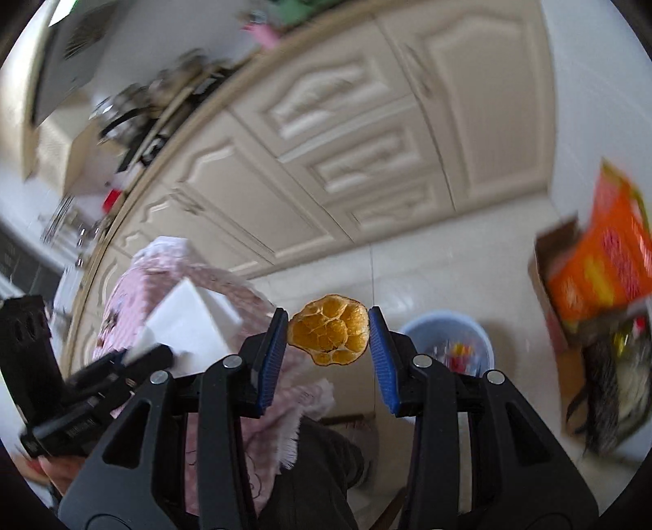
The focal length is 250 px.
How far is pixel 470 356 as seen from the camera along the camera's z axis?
1.873 ft

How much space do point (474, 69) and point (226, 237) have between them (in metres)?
1.029

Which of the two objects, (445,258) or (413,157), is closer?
(413,157)

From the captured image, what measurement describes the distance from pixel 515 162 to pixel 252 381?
0.847 meters

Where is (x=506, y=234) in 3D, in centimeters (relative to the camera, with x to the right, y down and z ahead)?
(63.5, -6.1, 73.2)

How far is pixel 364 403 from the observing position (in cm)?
71.8

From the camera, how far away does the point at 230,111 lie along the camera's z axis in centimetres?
52.3

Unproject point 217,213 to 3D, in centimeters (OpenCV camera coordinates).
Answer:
(-40.5, -14.0, 85.7)

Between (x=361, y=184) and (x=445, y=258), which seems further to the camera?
(x=445, y=258)

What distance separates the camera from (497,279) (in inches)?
27.02

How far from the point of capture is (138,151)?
0.736 metres

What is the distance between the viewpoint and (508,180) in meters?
0.645

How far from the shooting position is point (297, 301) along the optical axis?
1.095 metres

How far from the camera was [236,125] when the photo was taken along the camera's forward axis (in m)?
0.560

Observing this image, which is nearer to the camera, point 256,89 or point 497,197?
point 256,89

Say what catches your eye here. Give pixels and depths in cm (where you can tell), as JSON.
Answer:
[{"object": "orange peel", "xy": [328, 335], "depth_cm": 12.1}, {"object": "tiled floor", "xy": [408, 269], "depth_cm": 88.9}, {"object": "orange box", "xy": [603, 265]}, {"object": "pale blue bin", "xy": [448, 341], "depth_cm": 62.4}]

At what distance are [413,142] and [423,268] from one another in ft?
1.491

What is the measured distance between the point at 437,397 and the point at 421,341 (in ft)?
1.986
